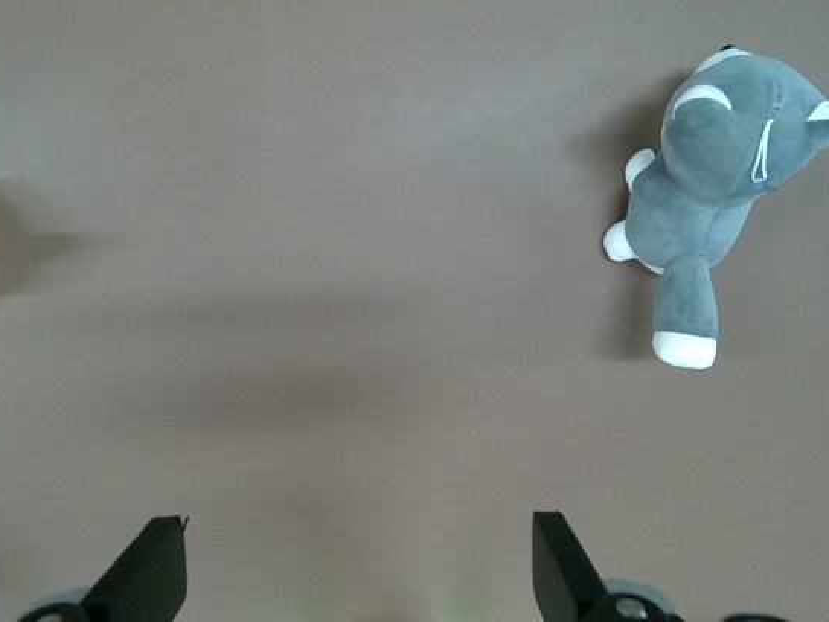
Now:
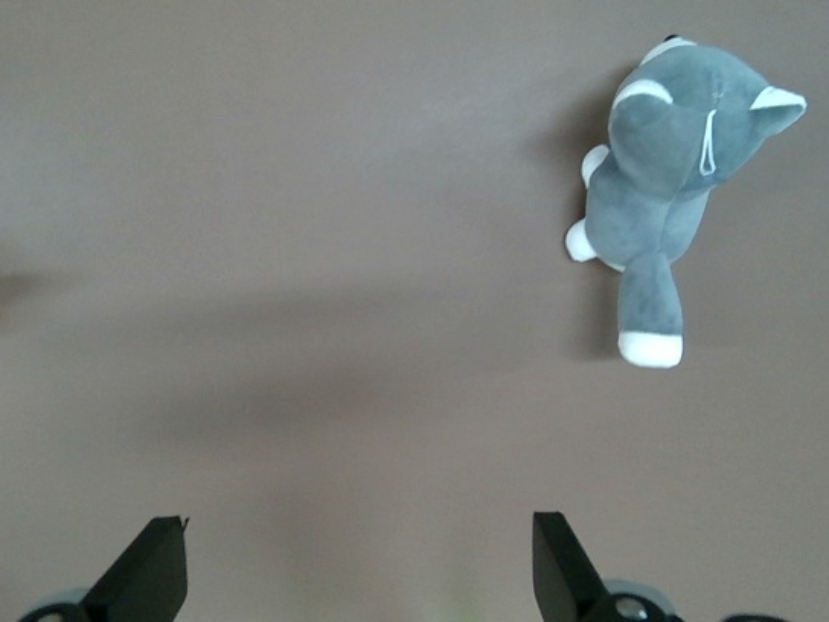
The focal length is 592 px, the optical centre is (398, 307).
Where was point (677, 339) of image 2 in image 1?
[712, 341]
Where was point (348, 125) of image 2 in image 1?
[399, 110]
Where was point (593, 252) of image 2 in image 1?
[631, 253]
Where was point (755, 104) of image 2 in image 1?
[812, 116]
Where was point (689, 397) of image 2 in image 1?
[711, 404]
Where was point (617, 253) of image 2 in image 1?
[657, 255]
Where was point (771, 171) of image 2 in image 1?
[810, 187]
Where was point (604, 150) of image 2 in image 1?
[650, 153]
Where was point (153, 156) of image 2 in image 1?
[203, 126]
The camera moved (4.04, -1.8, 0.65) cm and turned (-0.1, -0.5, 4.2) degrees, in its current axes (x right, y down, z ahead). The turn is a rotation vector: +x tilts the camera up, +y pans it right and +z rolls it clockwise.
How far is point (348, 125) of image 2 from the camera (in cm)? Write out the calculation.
Match in image 1: (399, 110)
Lens distortion: small
Without the rotation = (399, 110) rotated by (0.1, 0.5, -4.2) degrees = (390, 109)
Shift in x = 390 − 348 = 42 px
Pixels from centre = 390 − 398 = -8 px
Depth = (focal length × move right − pixels from centre × move ahead) / shift = (592 × 4.04 − (-8) × 0.65) / 42 = (2391.68 − (-5.2)) / 42 = 2396.88 / 42 = 57.1 cm
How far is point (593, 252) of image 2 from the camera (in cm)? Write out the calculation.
Match in image 1: (631, 253)
Lens distortion: small
Without the rotation = (631, 253) rotated by (0.1, 0.5, -4.2) degrees = (632, 235)
Shift in x = 632 − 593 = 39 px
Pixels from centre = 632 − 398 = 234 px
Depth = (focal length × move right − pixels from centre × move ahead) / shift = (592 × 4.04 − 234 × 0.65) / 39 = (2391.68 − 152.1) / 39 = 2239.58 / 39 = 57.4 cm
